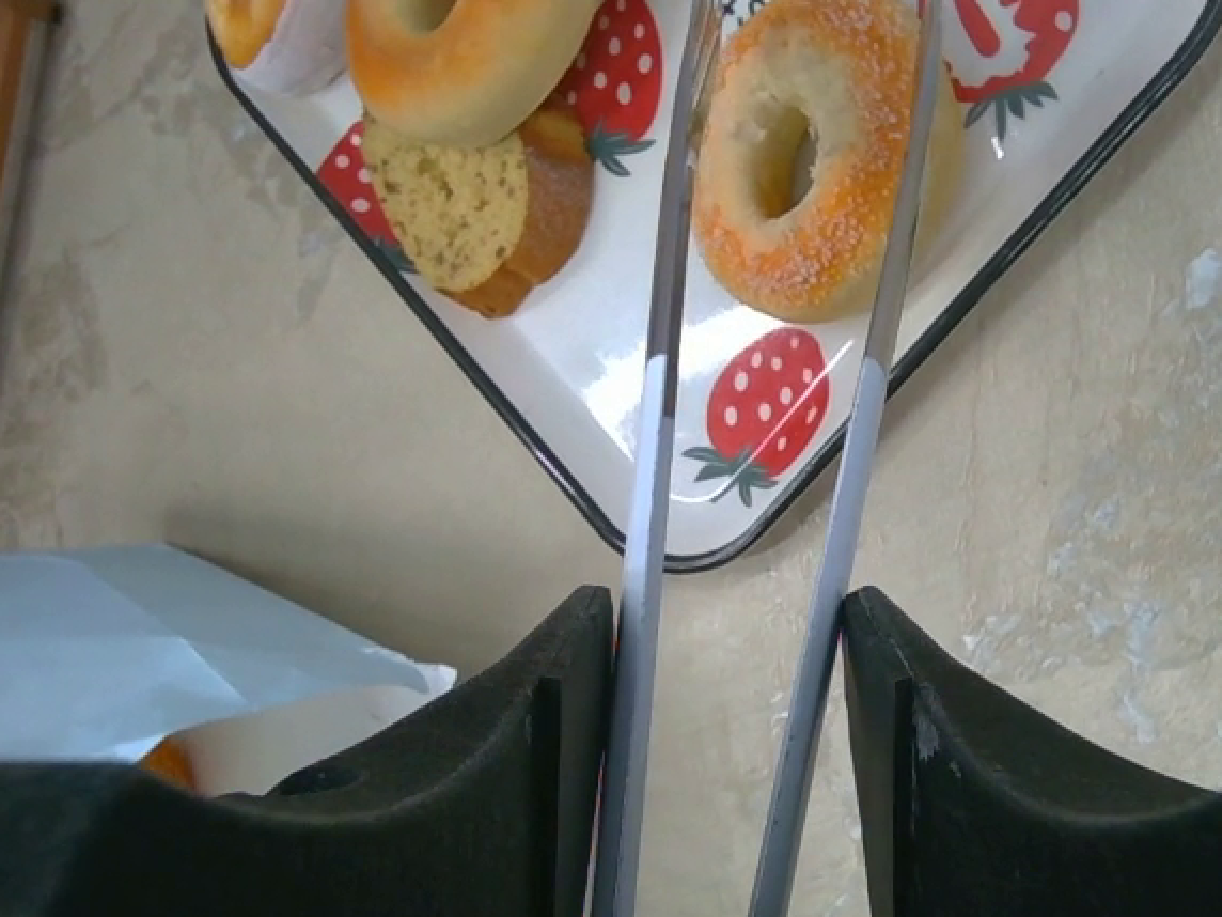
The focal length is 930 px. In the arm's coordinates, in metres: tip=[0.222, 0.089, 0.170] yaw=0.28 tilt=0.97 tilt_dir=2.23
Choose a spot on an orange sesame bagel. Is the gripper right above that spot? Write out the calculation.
Orange sesame bagel: at (819, 58)
Where the gripper would land: (974, 547)
Offset right in the picture: about -0.031 m
Offset up in the picture: about 0.140 m
Picture right, in the arm's axes = (cos(yaw), sin(yaw)) = (cos(0.28), sin(0.28)) = (0.961, 0.276)
Picture up, in the arm's axes = (-sin(yaw), cos(yaw)) = (-0.276, 0.961)
Move = offset right * picture right + offset up * picture up = -0.031 * (0.961, 0.276) + 0.140 * (-0.276, 0.961) = (-0.068, 0.126) m
Goal = tip + move = (0.222, 0.089) + (-0.068, 0.126) = (0.154, 0.215) m
Distance to move = sqrt((-0.068)^2 + 0.126^2) = 0.143 m
Lined up (within 0.02 m)? 0.143 >= 0.02, so no
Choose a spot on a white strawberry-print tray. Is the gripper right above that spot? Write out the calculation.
White strawberry-print tray: at (1071, 52)
Where the gripper would land: (974, 547)
Offset right in the picture: about 0.032 m
Offset up in the picture: about 0.143 m
Picture right, in the arm's axes = (cos(yaw), sin(yaw)) = (cos(0.28), sin(0.28)) = (0.961, 0.276)
Picture up, in the arm's axes = (-sin(yaw), cos(yaw)) = (-0.276, 0.961)
Move = offset right * picture right + offset up * picture up = 0.032 * (0.961, 0.276) + 0.143 * (-0.276, 0.961) = (-0.009, 0.146) m
Goal = tip + move = (0.222, 0.089) + (-0.009, 0.146) = (0.213, 0.235) m
Distance to move = sqrt((-0.009)^2 + 0.146^2) = 0.146 m
Lined up (within 0.02 m)? 0.146 >= 0.02, so no
